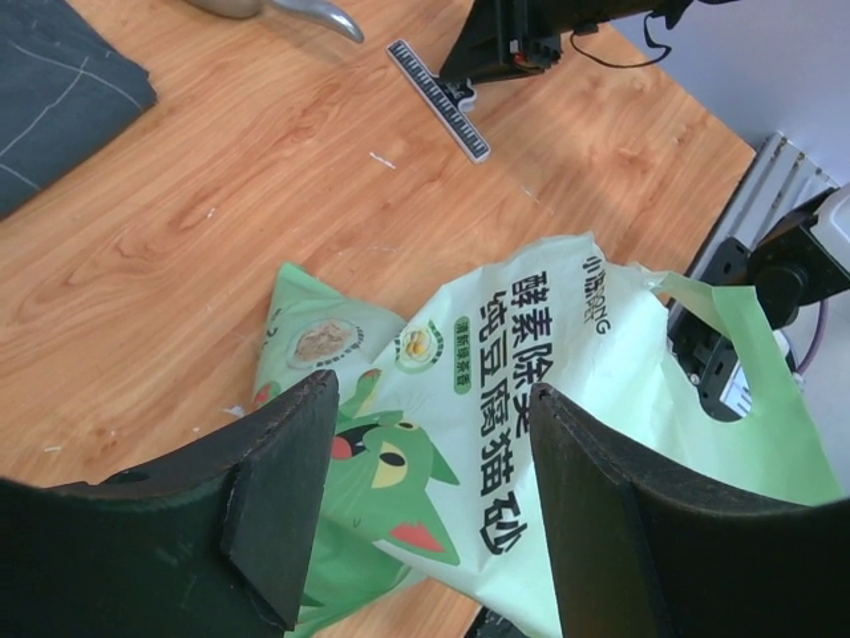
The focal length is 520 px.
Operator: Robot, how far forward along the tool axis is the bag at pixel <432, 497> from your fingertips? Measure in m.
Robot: 0.015 m
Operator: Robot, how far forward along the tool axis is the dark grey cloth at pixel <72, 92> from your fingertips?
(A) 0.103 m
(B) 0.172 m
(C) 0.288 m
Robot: (C)
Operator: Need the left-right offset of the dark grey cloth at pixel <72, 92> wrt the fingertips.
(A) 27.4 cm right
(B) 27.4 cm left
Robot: (B)
